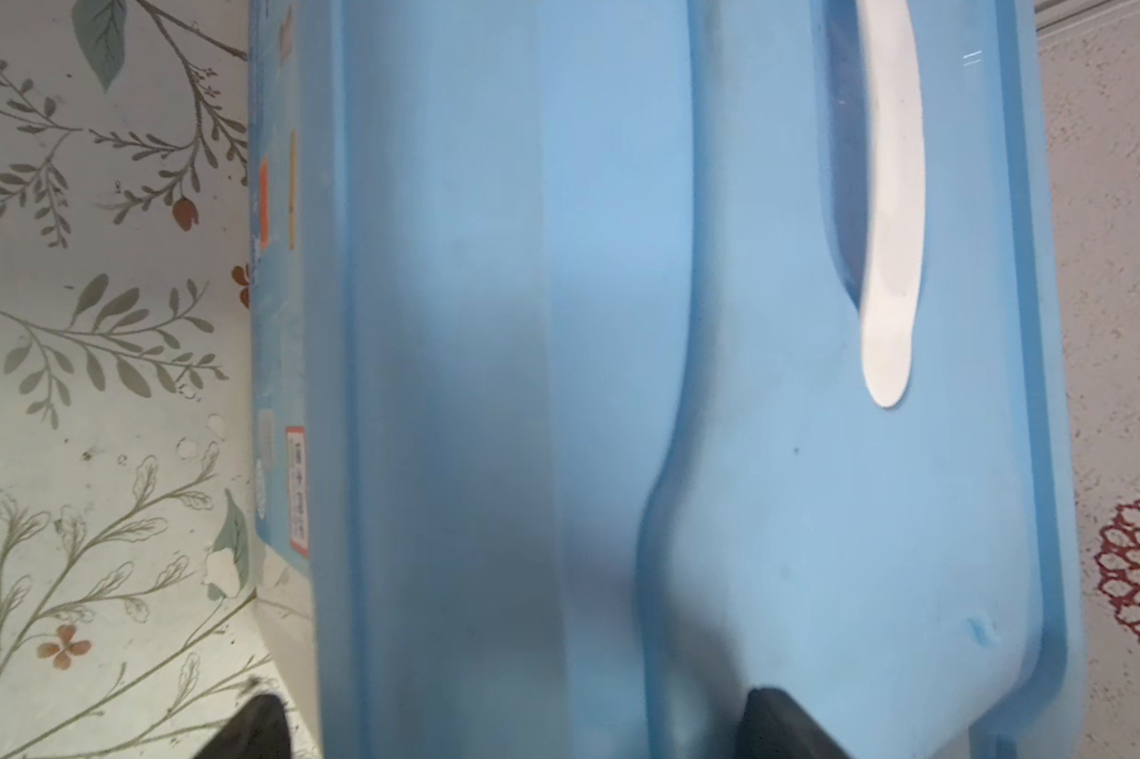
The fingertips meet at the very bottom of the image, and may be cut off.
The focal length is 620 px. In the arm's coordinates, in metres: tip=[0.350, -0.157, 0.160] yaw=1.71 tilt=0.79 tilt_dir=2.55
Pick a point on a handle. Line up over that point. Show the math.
Handle: at (883, 14)
Spot straight below the gripper: (517, 731)
Offset right in the image ~ 0.076 m
Offset up in the image ~ 0.124 m
Image right, in the arm's axes = (cos(yaw), sin(yaw)) = (cos(1.71), sin(1.71)) = (-0.139, 0.990)
Image up, in the arm's axes = (-sin(yaw), cos(yaw)) = (-0.990, -0.139)
Move = offset right * image right + offset up * image up = 0.076 * (-0.139, 0.990) + 0.124 * (-0.990, -0.139) = (-0.133, 0.058) m
New position = tip + move = (0.350, -0.157) + (-0.133, 0.058) = (0.217, -0.099) m
Length of the move = sqrt((-0.133)**2 + 0.058**2) = 0.145 m
Lined up already (within 0.02 m)? 0.145 >= 0.02, so no
